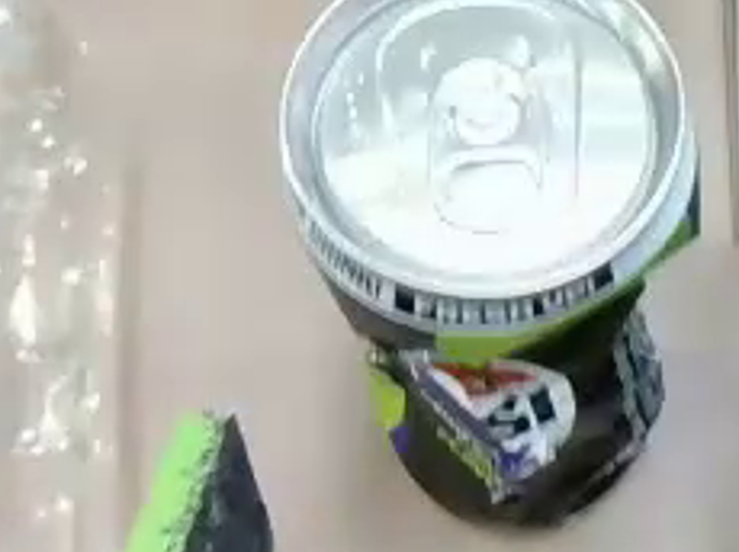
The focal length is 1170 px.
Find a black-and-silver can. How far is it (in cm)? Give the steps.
Position in the image: (486, 123)
Endpoints: (325, 278), (696, 185)
Size in pixels = √((696 - 325)² + (278 - 185)²) = 382 px
Real size ≈ 4.9 cm
Distance from the camera = focal length × real size / size in pixels = 1170 × 4.9 / 382 = 15.0 cm
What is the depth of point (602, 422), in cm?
21.5
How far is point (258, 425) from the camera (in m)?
0.26
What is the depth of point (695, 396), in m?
0.26
